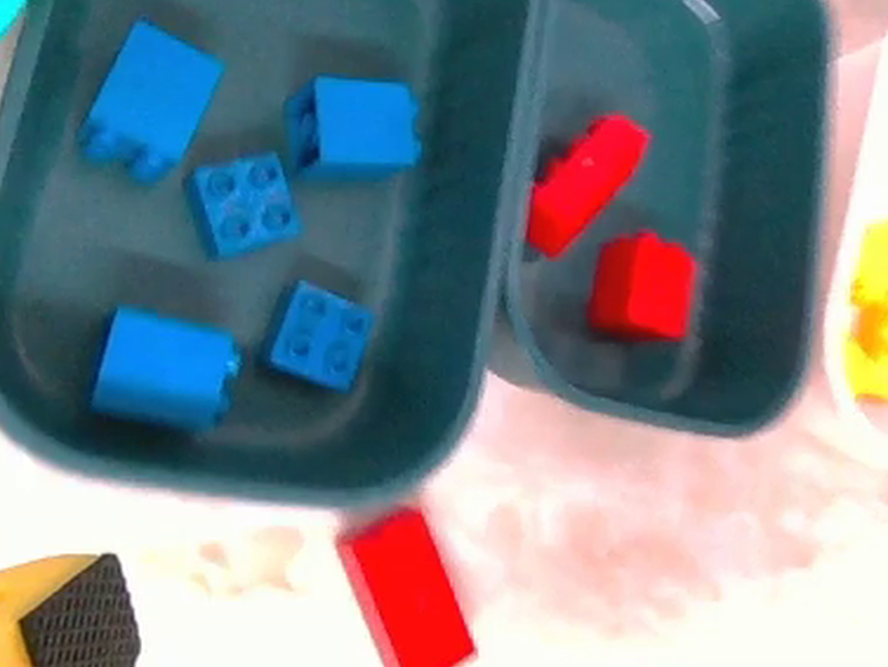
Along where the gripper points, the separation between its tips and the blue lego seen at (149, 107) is 226 mm.
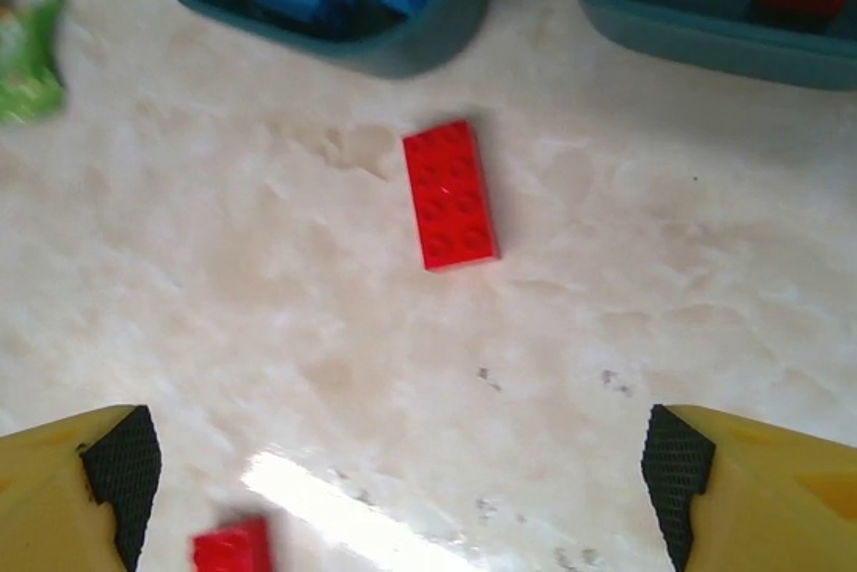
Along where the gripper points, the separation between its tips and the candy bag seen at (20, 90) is 320 mm.
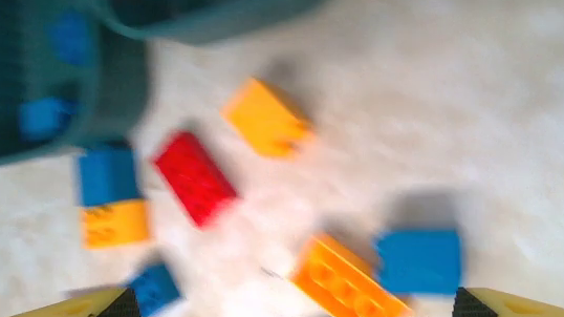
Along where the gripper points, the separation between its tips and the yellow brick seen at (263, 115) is 160 mm.
